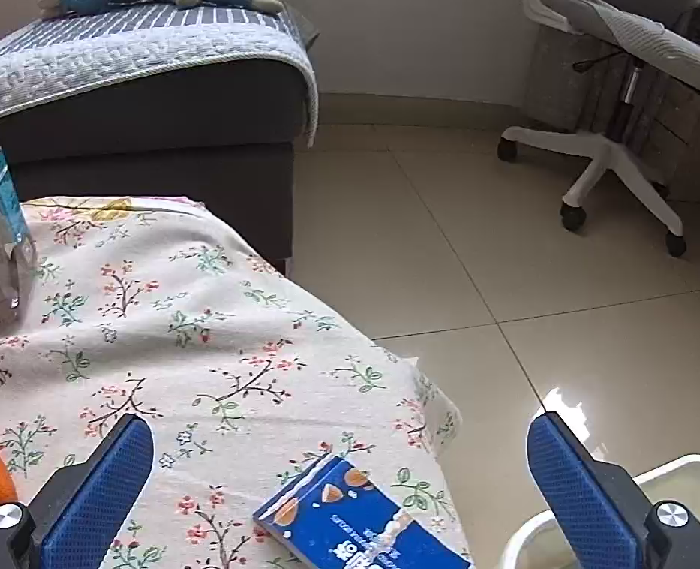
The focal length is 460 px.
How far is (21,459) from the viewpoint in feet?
0.710

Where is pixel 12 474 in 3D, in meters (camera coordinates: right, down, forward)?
(-0.204, 0.114, 0.208)

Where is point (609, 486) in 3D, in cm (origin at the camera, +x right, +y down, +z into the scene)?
(5.1, 3.9, 7.5)

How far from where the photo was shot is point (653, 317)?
0.778 meters

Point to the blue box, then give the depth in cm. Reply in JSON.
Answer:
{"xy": [365, 544], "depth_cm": 20.0}

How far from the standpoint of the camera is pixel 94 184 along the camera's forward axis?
1.741 ft

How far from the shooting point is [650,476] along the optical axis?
24.8cm

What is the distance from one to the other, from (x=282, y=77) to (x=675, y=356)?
80.7 cm

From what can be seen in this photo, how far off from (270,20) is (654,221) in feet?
3.551

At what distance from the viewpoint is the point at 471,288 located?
30.64 inches

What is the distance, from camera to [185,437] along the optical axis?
0.251 meters

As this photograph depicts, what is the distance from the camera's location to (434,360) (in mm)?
656

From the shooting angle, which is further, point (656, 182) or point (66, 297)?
point (656, 182)

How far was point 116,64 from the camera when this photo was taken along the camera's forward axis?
17.36 inches

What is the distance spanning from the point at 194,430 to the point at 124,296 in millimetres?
129

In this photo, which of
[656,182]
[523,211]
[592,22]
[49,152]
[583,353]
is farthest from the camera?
[656,182]

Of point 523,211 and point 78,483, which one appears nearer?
point 78,483

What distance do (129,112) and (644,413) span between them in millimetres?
843
